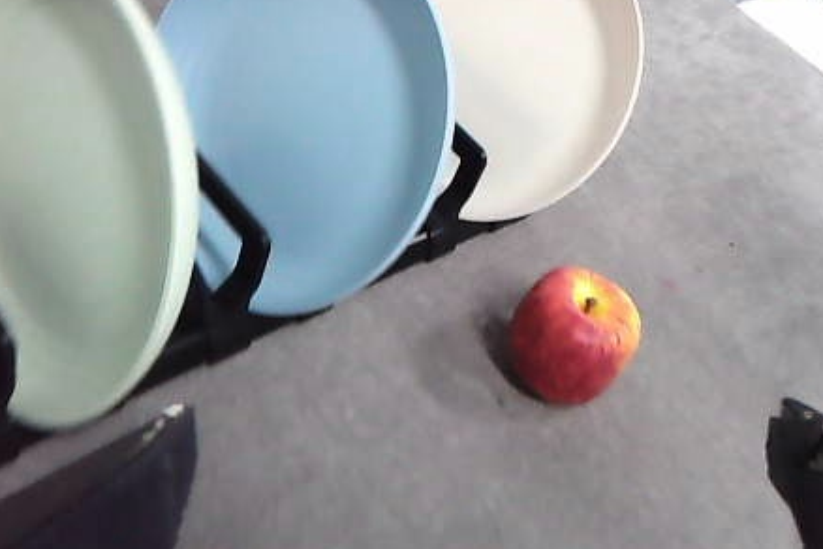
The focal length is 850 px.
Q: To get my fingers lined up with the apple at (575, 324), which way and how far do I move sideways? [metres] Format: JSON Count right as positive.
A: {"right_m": 0.048}
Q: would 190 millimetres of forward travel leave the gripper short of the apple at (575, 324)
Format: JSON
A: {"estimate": true}
